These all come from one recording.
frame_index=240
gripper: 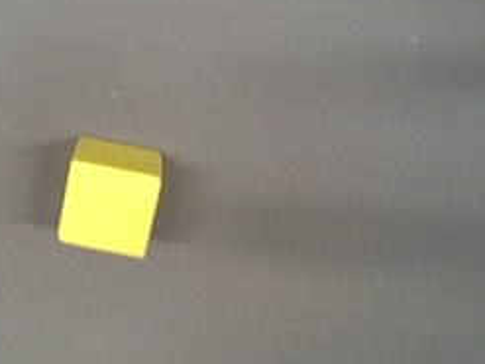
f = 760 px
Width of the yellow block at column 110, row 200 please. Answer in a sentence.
In reality, the yellow block at column 110, row 200 is 5 cm wide.
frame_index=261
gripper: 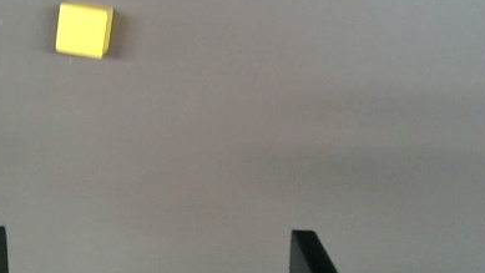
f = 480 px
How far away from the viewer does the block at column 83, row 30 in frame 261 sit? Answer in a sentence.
The camera sees the block at column 83, row 30 in frame 261 at a depth of 50 cm.
